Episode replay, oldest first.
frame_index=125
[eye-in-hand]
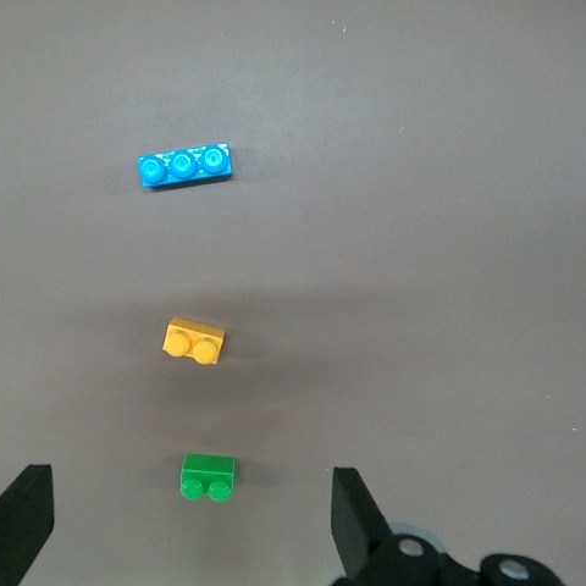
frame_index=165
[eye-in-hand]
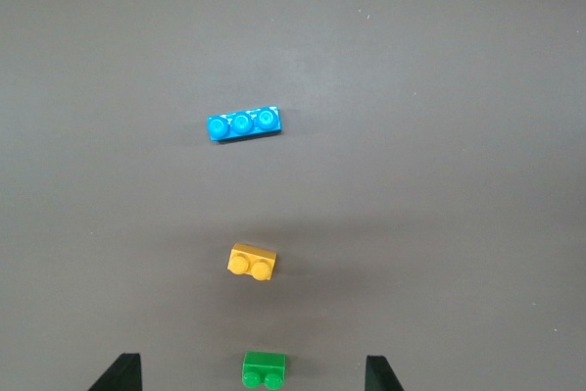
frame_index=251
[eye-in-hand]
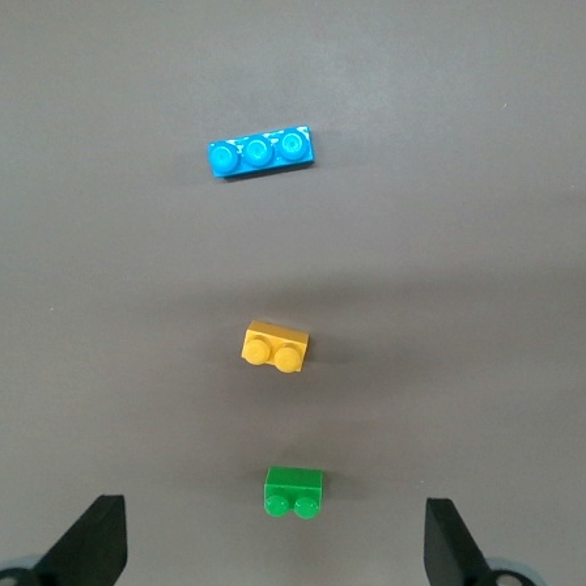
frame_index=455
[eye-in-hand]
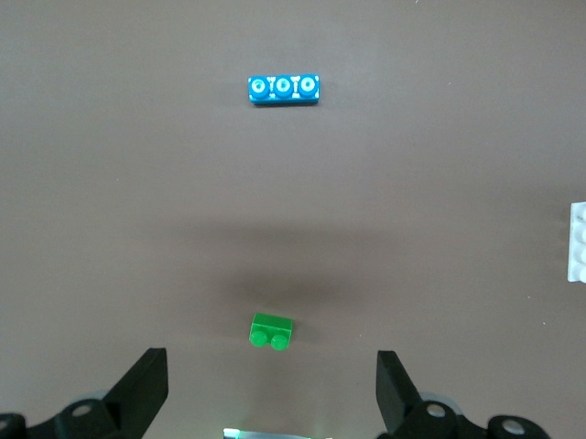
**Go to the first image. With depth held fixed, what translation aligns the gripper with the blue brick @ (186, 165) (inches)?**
Left: 1.1 in, up: 6.6 in

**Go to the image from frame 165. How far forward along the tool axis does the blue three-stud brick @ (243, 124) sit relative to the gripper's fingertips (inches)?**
Roughly 13.1 in

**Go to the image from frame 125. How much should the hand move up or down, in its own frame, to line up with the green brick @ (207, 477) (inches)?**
Down: 7.2 in

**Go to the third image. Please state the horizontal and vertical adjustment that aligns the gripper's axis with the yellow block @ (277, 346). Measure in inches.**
Left: 0.9 in, up: 0.1 in

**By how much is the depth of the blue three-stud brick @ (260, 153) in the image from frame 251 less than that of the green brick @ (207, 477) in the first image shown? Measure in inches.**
4.2 in

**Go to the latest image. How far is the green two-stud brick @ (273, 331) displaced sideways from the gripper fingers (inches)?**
Left: 1.0 in

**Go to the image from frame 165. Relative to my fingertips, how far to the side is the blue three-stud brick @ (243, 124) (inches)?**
Left: 1.4 in

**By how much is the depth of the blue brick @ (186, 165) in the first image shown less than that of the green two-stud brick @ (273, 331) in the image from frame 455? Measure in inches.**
2.9 in

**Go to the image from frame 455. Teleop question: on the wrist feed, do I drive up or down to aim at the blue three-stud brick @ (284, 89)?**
Up

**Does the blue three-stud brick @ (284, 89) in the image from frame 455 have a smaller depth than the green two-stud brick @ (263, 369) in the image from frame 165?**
Yes

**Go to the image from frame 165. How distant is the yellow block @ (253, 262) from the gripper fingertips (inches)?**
Roughly 14.3 in

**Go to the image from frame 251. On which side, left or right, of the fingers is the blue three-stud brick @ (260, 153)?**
Left

